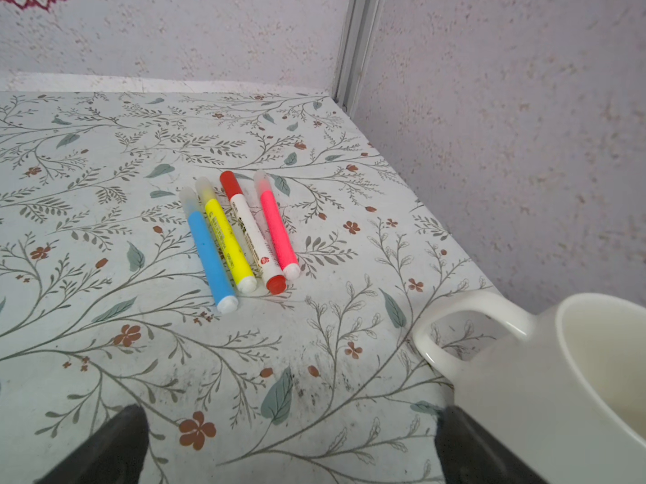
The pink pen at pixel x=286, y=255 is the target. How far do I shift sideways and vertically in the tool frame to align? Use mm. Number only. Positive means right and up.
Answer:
(-4, -26)
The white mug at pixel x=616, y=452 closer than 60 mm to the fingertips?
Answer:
No
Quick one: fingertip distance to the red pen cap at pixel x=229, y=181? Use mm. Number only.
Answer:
246
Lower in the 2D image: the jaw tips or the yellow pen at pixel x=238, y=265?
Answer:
The jaw tips
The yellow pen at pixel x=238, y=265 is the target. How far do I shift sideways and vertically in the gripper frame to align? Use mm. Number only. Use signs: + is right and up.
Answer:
(-40, -26)
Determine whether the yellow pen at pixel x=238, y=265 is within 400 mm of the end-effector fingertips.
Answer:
Yes
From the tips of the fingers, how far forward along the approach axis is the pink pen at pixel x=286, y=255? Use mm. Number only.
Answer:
155
